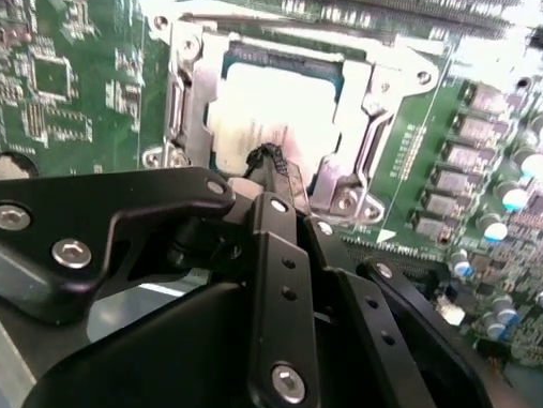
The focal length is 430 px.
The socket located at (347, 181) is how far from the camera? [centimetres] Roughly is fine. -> 17
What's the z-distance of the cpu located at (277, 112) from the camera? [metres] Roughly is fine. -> 0.15
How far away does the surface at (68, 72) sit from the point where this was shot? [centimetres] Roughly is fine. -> 17
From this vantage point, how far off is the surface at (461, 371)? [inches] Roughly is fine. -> 4
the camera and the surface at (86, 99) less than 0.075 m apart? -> no
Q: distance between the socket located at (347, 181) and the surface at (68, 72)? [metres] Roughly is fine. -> 0.12
